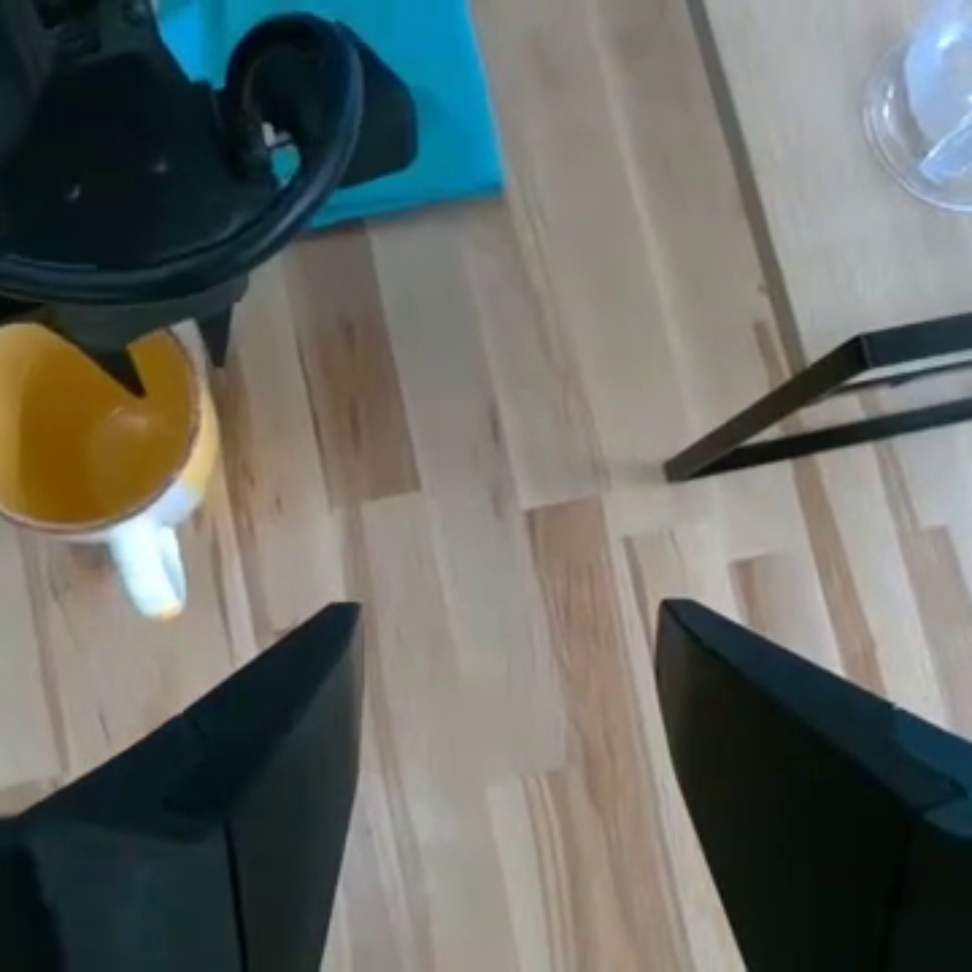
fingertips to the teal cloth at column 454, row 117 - 0.37 metres
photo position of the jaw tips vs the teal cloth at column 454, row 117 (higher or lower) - lower
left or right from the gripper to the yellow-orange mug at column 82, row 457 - left
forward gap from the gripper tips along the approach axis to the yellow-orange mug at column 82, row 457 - 0.27 metres
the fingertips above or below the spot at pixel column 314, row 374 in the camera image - below
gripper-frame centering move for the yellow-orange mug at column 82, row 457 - left by 0.17 metres; down by 0.07 metres
